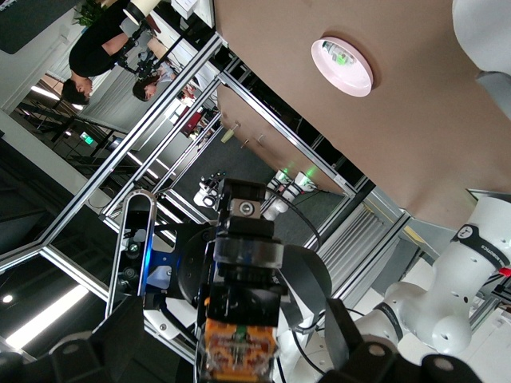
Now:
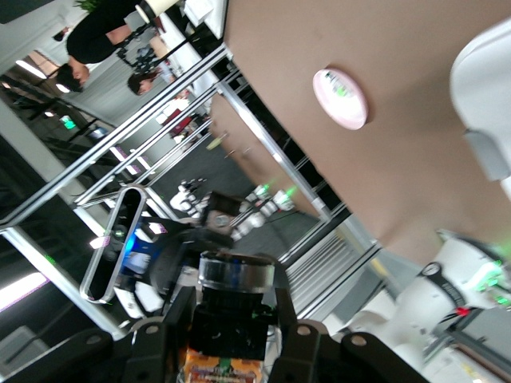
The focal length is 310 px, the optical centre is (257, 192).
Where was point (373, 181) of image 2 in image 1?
[391, 148]
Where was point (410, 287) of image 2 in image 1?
[445, 254]
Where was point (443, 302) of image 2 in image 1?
[484, 265]
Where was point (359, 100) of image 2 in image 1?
[362, 65]
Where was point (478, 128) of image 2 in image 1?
[493, 71]
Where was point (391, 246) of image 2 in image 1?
[422, 213]
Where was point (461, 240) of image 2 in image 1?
[495, 198]
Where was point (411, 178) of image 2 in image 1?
[431, 139]
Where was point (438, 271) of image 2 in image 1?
[474, 233]
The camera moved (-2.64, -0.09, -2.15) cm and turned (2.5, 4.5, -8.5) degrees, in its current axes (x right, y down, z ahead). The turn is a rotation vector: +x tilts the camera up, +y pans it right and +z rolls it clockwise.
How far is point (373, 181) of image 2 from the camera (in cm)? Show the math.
Same point in image 1: (391, 148)
Lens distortion: small
Without the rotation = (391, 148) rotated by (-2.5, -4.5, 8.5) degrees = (366, 181)
Disparity in x = 366 - 373 = -7 px, too small to triangulate
Depth: about 103.2 cm
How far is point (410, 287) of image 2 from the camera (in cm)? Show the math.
Same point in image 1: (445, 254)
Lens distortion: small
Without the rotation = (445, 254) rotated by (-2.5, -4.5, 8.5) degrees = (403, 290)
Disparity in x = 403 - 410 = -7 px, too small to triangulate
Depth: about 82.2 cm
